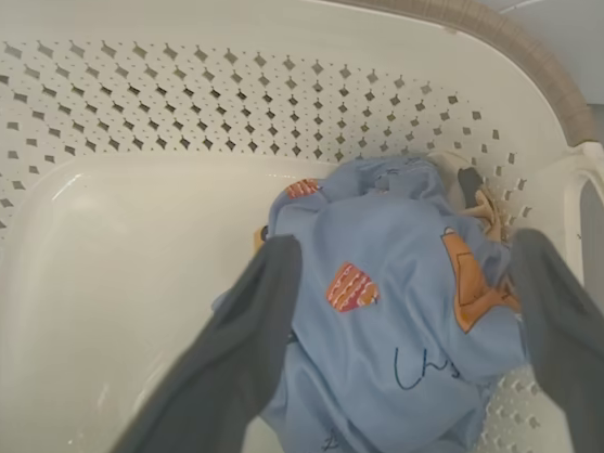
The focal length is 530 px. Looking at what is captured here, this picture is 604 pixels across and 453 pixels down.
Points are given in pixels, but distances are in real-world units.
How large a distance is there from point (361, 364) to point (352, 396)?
1.3cm

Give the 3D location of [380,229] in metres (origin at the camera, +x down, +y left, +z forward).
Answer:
(0.002, -0.030, 0.204)

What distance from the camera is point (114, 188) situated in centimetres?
32.0

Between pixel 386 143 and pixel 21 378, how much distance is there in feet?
0.71

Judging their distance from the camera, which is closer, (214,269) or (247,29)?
(247,29)

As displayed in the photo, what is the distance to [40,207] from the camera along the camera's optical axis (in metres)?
0.32

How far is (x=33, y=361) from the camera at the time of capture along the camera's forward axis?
309mm

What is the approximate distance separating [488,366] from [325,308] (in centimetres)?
6.5

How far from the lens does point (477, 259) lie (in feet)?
0.62

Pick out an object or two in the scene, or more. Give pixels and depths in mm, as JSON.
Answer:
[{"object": "clothes", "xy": [390, 339], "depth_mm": 199}]

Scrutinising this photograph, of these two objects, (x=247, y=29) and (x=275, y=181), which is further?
(x=275, y=181)

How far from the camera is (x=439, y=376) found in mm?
193

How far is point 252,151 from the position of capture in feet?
1.01

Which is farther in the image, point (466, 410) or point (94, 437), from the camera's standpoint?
point (94, 437)

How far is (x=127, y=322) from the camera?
0.31 meters

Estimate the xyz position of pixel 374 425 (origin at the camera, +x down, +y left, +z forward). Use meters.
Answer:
(0.075, -0.028, 0.210)

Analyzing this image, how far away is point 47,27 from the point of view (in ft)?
0.73

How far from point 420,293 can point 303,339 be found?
0.05m
